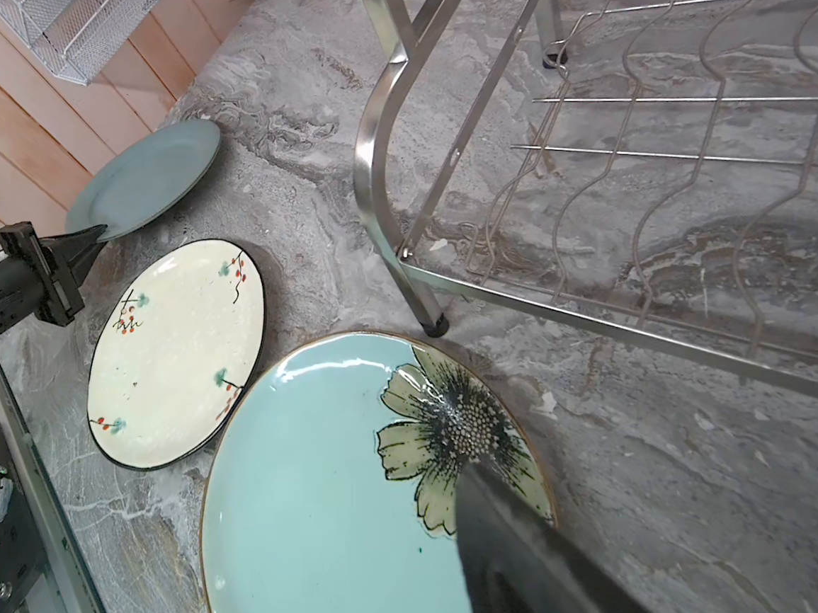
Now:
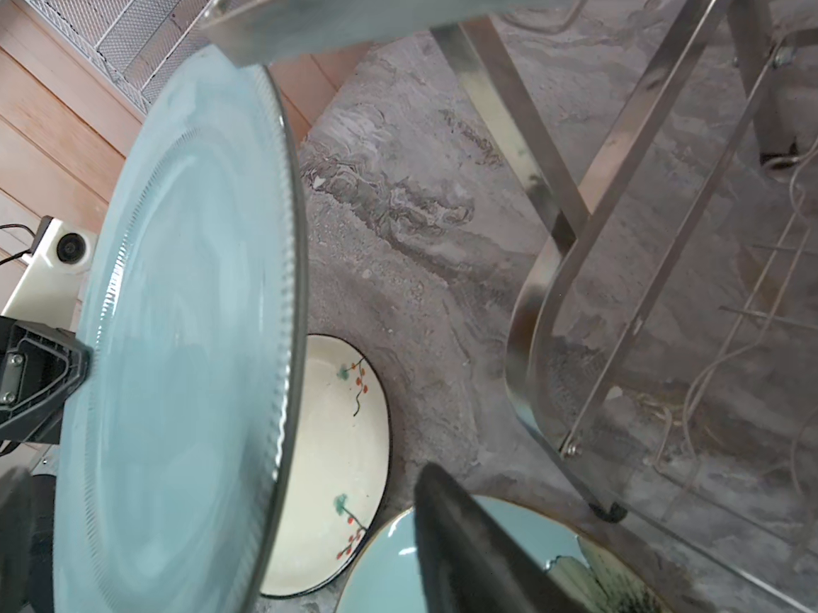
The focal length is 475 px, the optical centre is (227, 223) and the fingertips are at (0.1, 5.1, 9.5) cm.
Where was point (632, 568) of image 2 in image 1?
[451, 357]
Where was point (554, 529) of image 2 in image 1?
[397, 343]
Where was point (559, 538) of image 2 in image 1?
[400, 350]
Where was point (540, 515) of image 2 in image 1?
[386, 335]
